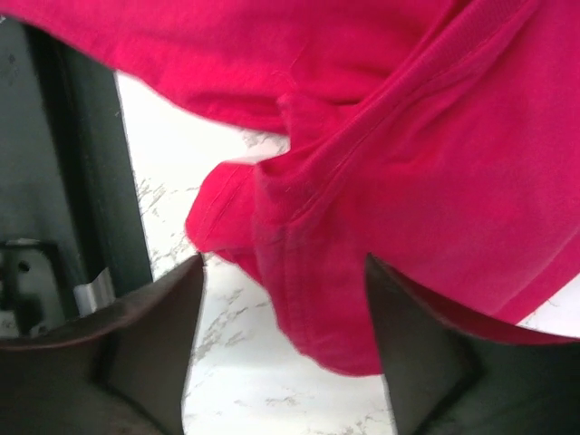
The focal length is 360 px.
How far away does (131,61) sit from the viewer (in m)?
0.152

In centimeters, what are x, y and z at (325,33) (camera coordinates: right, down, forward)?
(1.4, -6.7, 12.8)

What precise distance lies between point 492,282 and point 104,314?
156mm

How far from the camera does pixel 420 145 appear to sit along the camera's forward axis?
0.437 feet

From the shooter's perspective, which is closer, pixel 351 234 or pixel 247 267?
pixel 351 234

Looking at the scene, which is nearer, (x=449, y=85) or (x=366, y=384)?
(x=449, y=85)

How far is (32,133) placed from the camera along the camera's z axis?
0.171m

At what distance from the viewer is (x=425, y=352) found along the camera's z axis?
0.087 m

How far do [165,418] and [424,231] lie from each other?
0.116 metres

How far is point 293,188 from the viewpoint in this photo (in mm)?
135

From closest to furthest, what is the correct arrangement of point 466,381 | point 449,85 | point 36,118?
point 466,381 < point 449,85 < point 36,118

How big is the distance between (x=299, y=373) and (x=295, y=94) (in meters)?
0.161

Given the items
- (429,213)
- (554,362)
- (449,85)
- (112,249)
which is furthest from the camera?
(112,249)

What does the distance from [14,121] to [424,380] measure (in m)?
0.204

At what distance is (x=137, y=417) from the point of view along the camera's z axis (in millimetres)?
85

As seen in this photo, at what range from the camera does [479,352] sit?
63 mm

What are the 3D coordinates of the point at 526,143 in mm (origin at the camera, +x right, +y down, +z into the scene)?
(89, -28, 131)

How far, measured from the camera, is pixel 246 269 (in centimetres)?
17.9

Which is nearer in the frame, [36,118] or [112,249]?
[36,118]

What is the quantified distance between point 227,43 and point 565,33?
4.60 inches

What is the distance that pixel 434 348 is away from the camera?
0.082m

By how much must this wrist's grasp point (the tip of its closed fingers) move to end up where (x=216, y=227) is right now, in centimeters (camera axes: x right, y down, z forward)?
(-3.2, -1.6, 1.9)

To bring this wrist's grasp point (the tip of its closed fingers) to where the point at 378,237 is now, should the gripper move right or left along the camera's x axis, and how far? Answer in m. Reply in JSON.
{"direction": "right", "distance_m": 0.040}

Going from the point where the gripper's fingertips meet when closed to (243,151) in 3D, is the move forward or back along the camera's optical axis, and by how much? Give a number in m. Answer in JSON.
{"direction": "forward", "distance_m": 0.022}

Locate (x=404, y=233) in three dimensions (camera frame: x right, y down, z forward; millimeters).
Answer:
(49, 6, 149)

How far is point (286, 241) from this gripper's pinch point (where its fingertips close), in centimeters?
1.2

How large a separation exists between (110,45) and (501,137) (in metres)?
0.163
